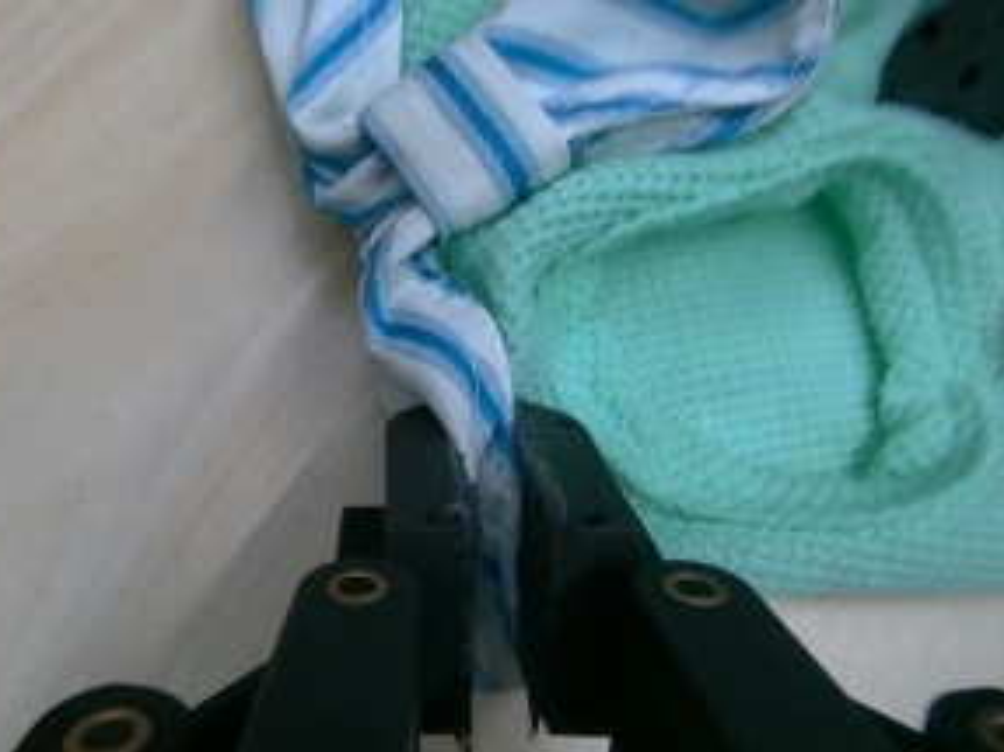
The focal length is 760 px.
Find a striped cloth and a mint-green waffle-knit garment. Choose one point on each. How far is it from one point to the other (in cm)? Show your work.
Striped cloth: pixel (585, 78), depth ~ 9.8 cm
Mint-green waffle-knit garment: pixel (771, 295), depth ~ 11.3 cm
Gap across the image ~ 4.0 cm
Depth gap = 11.3 - 9.8 = 1.5 cm
Distance = sqrt(gap across the image**2 + depth gap**2) = sqrt(4.0**2 + 1.5**2) = 4.3 cm
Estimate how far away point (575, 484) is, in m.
0.08
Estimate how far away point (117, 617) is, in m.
0.11
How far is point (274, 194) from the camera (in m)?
0.13
